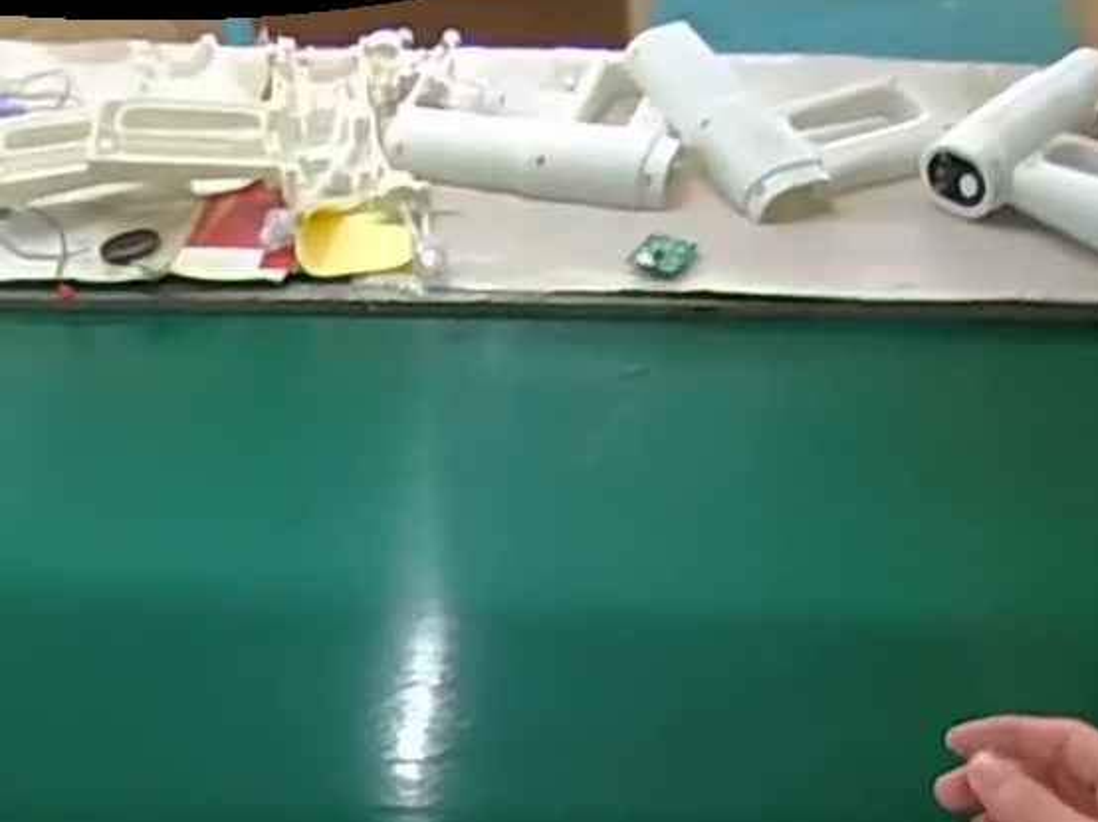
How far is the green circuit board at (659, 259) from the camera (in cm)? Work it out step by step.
Endpoints: (629, 256), (698, 256)
Actual span ≈ 4.5 cm
Apparent span = 698 − 629 = 69 px
Focal length ≈ 1250 px
Depth = focal length × actual span ÷ apparent span = 1250 × 4.5 ÷ 69 = 81.5 cm
